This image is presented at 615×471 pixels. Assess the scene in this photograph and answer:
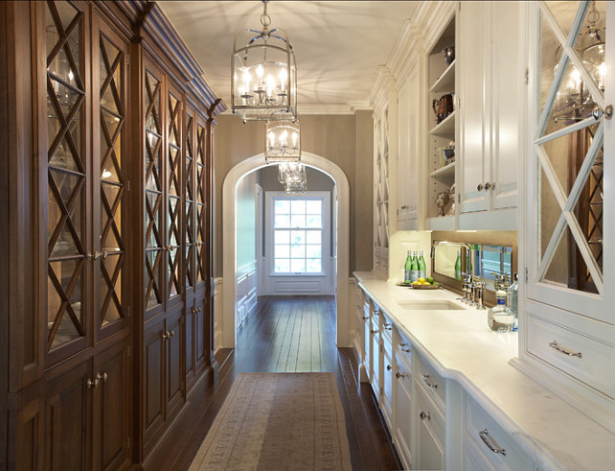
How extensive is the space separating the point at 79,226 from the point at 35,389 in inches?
26.1

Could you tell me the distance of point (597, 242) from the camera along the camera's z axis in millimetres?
1150

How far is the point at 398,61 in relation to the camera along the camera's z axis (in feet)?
13.2

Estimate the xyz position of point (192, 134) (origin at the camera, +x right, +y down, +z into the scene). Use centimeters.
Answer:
(-96, -84, 383)

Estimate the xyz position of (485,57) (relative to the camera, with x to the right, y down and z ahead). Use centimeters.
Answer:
(87, -87, 226)

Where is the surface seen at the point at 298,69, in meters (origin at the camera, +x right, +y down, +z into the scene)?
(-0.09, -1.58, 4.39)

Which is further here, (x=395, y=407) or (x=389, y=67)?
(x=389, y=67)

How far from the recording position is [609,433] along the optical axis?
1049 mm

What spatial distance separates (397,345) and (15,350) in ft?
6.35

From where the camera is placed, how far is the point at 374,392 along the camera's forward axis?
13.0ft

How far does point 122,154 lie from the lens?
245 cm

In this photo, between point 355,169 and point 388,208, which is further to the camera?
point 355,169

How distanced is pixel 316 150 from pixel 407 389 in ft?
12.5

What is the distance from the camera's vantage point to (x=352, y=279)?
568 cm

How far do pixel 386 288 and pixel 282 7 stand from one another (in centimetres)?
232

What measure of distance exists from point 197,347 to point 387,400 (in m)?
1.75

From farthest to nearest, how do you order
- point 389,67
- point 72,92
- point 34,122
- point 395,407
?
point 389,67 > point 395,407 > point 72,92 > point 34,122

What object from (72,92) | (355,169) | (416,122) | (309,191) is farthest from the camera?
(309,191)

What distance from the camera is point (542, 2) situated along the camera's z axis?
142 centimetres

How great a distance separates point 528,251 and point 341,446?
2.13 metres

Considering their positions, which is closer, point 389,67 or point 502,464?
point 502,464

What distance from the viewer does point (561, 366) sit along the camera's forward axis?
1.30m

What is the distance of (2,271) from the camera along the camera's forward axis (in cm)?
149
